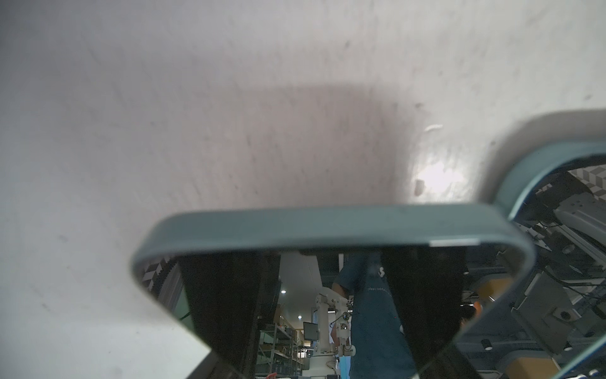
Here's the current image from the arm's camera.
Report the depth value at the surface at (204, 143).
The estimated depth of the surface at (204, 143) from the camera is 5.4cm.
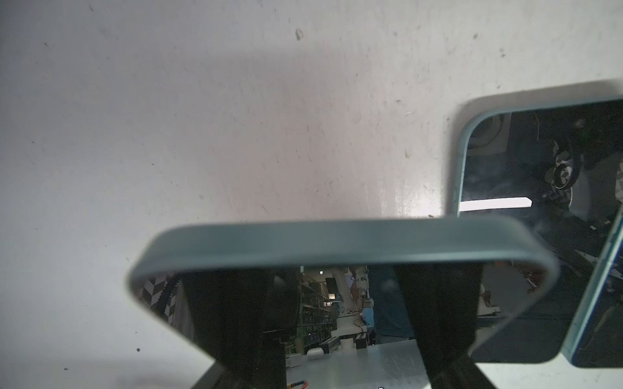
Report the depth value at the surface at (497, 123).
The estimated depth of the surface at (497, 123) from the camera is 9.1cm.
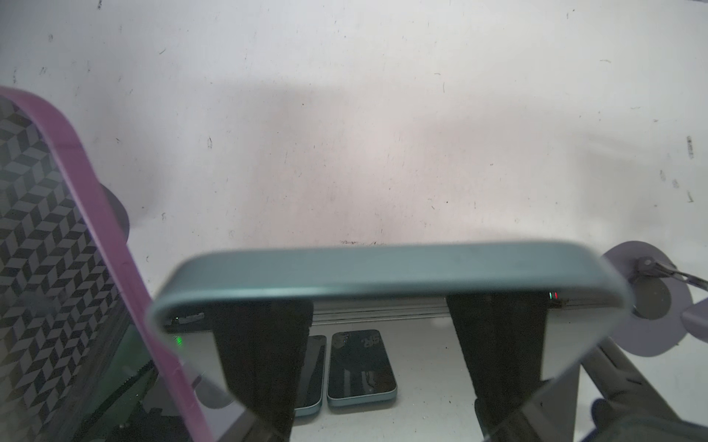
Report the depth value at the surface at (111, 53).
The estimated depth of the surface at (111, 53) from the camera is 22.6cm.
